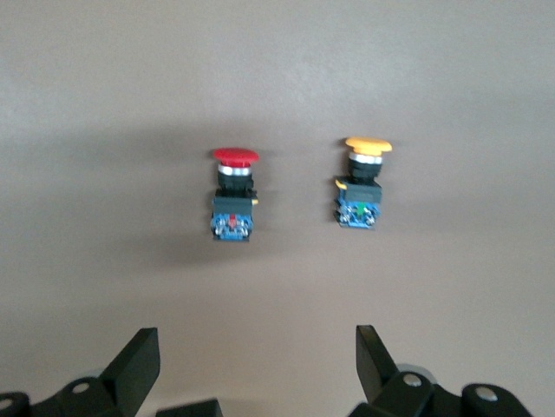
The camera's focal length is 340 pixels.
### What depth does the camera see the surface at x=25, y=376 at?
347 millimeters

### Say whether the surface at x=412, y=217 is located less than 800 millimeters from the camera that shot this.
yes

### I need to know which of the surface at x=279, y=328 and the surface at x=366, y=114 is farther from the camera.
the surface at x=279, y=328

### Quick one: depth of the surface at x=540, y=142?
317 millimeters

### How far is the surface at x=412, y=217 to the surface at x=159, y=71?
266 millimeters

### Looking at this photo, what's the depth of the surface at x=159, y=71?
278 millimeters

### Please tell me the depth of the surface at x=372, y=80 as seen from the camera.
290 millimeters

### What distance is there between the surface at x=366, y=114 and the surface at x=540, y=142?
174 millimeters

